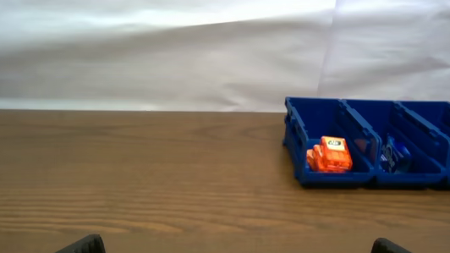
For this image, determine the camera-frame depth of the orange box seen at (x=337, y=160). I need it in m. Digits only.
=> 0.385
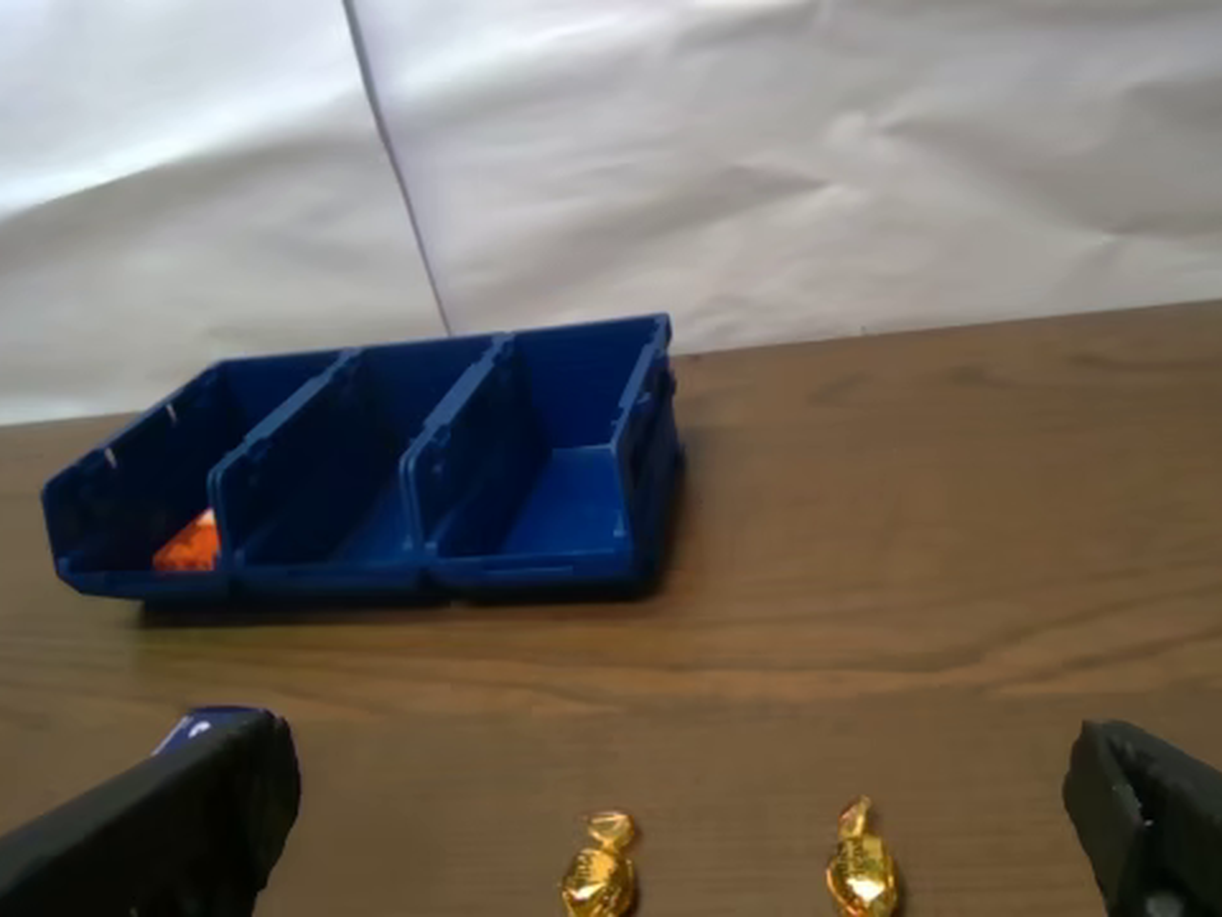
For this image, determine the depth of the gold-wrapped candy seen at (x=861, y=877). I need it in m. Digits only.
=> 0.240
